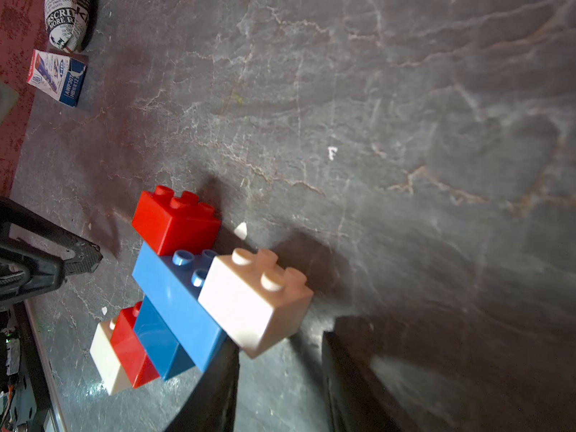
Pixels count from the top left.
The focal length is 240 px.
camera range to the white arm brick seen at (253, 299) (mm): 81
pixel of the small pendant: Not in the image
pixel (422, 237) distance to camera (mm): 87
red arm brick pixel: (175, 224)
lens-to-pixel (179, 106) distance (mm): 167
